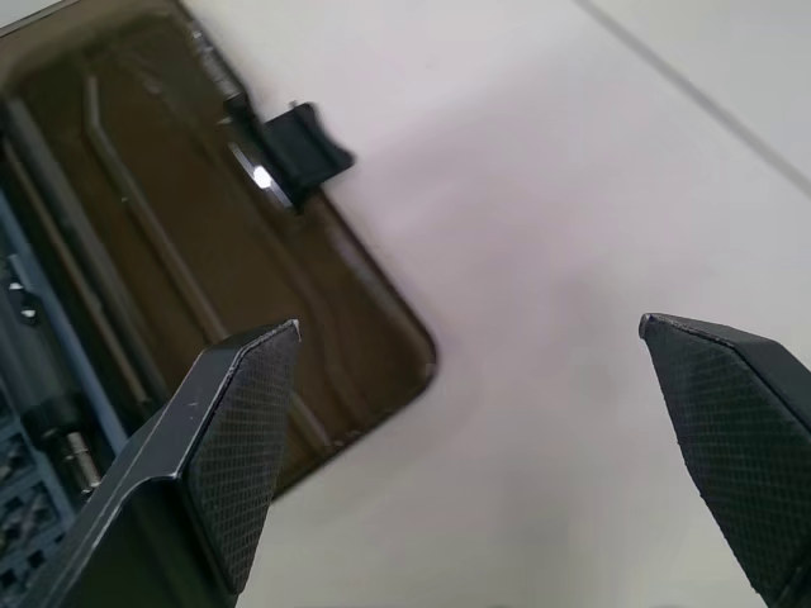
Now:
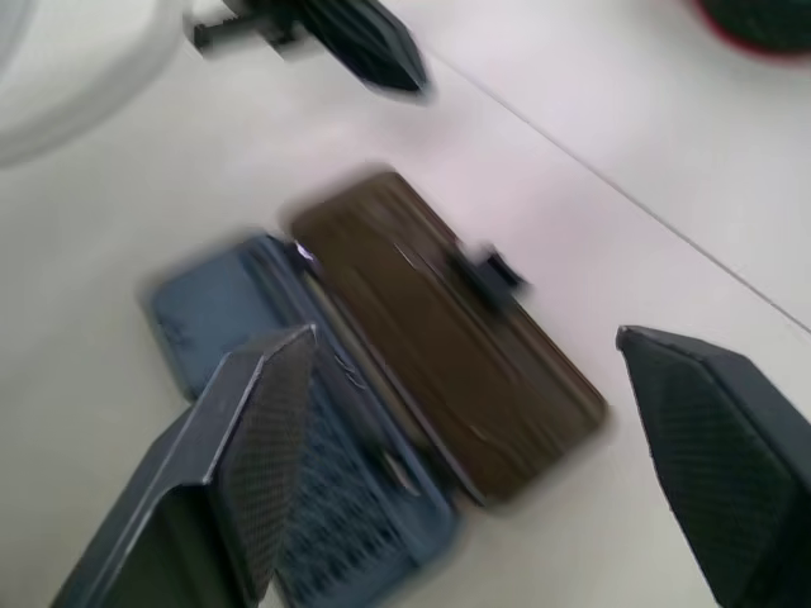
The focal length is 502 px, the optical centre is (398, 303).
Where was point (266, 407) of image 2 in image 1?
on the gripper
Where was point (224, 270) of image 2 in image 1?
out of view
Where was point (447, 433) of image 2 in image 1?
hidden
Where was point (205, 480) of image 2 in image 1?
on the gripper
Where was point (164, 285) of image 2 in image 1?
out of view
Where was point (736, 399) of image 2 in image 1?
on the gripper
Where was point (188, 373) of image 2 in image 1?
out of view
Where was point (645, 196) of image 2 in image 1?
[603, 23]
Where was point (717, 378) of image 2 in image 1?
on the gripper
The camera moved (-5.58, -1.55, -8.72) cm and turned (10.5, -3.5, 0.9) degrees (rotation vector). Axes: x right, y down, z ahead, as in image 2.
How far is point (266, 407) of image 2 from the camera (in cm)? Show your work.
Match in image 1: it moves with the camera, so can't triangulate
Depth by eye: about 7.2 cm
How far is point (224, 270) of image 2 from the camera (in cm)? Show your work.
Match in image 1: out of view, so can't triangulate
Depth by eye: about 28.2 cm
